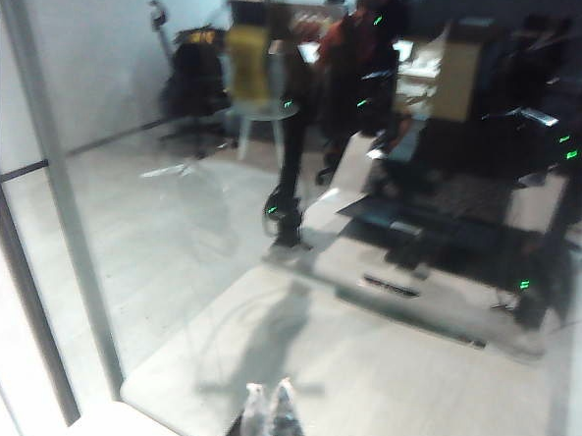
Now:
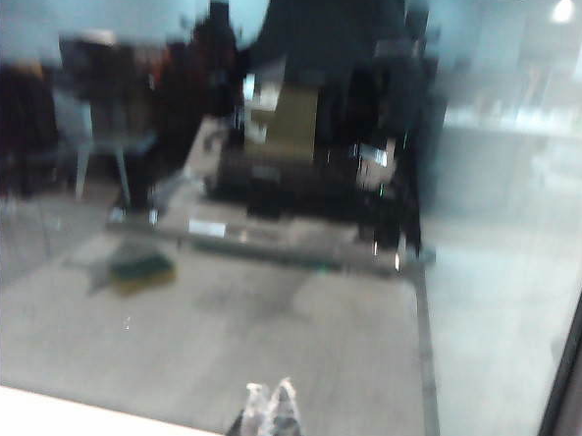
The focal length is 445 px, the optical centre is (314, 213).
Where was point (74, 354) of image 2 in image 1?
[237, 414]
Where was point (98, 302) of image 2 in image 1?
[256, 355]
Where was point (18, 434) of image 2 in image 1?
out of view
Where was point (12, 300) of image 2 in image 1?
[193, 343]
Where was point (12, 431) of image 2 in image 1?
out of view
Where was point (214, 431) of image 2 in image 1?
out of view
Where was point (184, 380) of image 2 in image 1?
out of view
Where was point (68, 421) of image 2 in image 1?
out of view
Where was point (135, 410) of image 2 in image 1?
out of view
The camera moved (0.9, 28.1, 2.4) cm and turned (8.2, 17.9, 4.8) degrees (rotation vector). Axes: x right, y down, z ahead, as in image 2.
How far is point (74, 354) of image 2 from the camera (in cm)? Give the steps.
Match in image 1: (237, 414)
Lens distortion: small
Without the rotation = (237, 414) rotated by (-8.2, -17.9, -4.8) degrees = (90, 539)
Shift in y = 539 − 354 = 185 px
Pixels from centre = 539 − 213 = 326 px
Depth = (focal length × move down − pixels from centre × move ahead) / shift = (445 × 28.1 − 326 × 2.4) / 185 = (12504.5 − 782.4) / 185 = 11722.1 / 185 = 63.4 cm
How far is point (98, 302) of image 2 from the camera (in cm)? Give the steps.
Match in image 1: (256, 355)
Lens distortion: small
Without the rotation = (256, 355) rotated by (-8.2, -17.9, -4.8) degrees = (112, 459)
Shift in y = 459 − 302 = 157 px
Pixels from centre = 459 − 213 = 246 px
Depth = (focal length × move down − pixels from centre × move ahead) / shift = (445 × 28.1 − 246 × 2.4) / 157 = (12504.5 − 590.4) / 157 = 11914.1 / 157 = 75.9 cm
